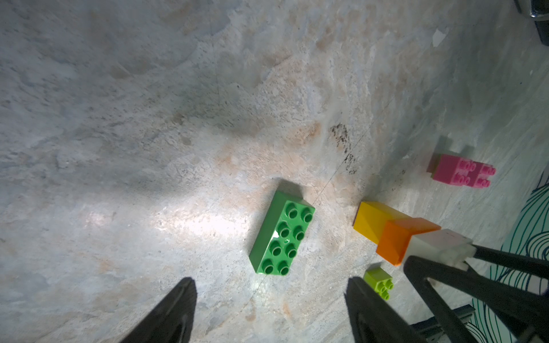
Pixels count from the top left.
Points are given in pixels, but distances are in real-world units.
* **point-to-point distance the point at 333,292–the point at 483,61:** 0.321 m
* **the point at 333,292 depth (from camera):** 0.247 m
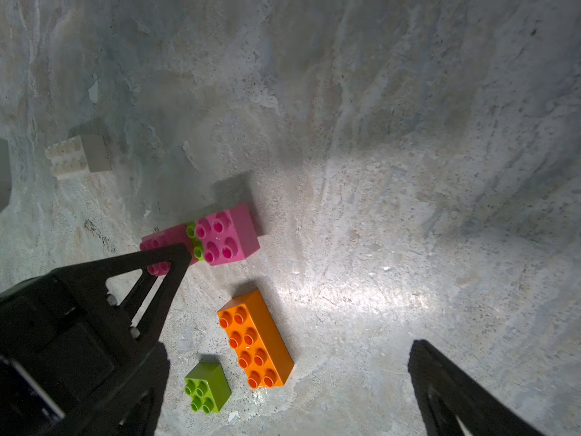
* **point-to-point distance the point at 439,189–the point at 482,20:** 0.071 m
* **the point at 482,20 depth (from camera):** 0.109 m
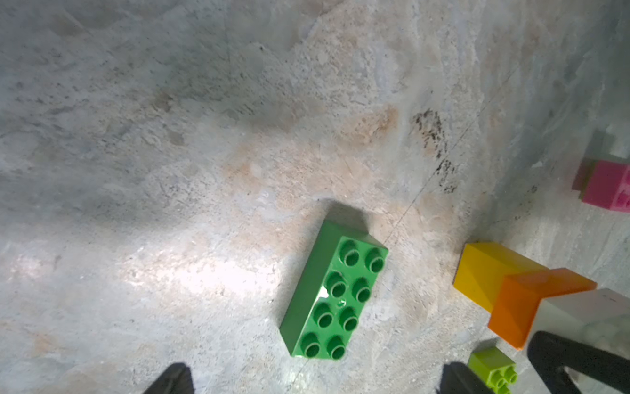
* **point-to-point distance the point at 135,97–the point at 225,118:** 0.033 m
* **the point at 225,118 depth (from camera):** 0.132 m
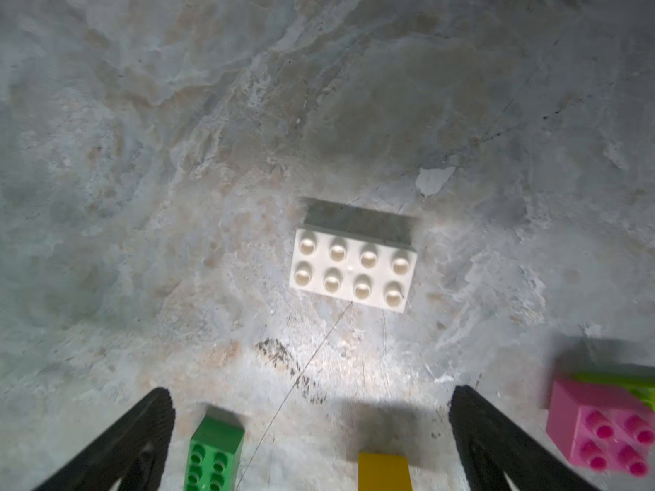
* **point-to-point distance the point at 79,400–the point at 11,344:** 0.063 m
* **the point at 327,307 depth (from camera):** 0.169 m
